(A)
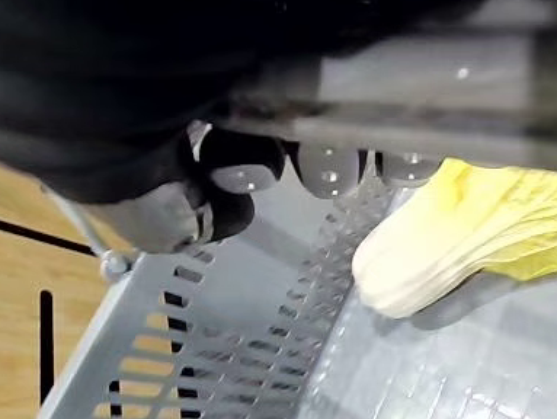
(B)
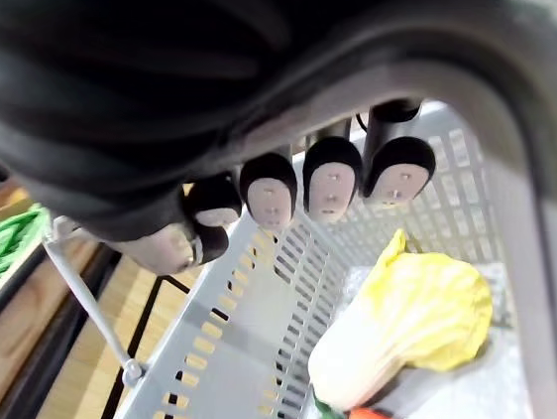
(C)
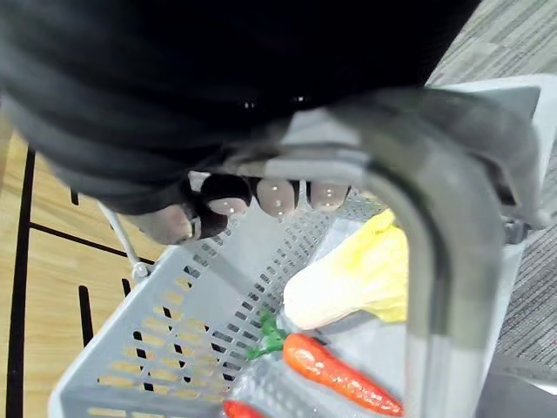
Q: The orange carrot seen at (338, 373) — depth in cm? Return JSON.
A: {"result_cm": 26.5}
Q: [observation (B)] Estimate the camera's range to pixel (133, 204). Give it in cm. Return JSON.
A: {"result_cm": 7.2}
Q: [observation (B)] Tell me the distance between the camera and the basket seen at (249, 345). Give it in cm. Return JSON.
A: {"result_cm": 26.8}
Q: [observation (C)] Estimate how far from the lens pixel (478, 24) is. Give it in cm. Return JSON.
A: {"result_cm": 81.8}
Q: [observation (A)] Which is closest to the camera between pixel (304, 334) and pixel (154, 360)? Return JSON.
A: {"result": "pixel (154, 360)"}
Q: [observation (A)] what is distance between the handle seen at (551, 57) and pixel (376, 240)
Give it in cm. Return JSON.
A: {"result_cm": 27.0}
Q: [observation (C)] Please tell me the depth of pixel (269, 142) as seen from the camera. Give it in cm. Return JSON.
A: {"result_cm": 6.4}
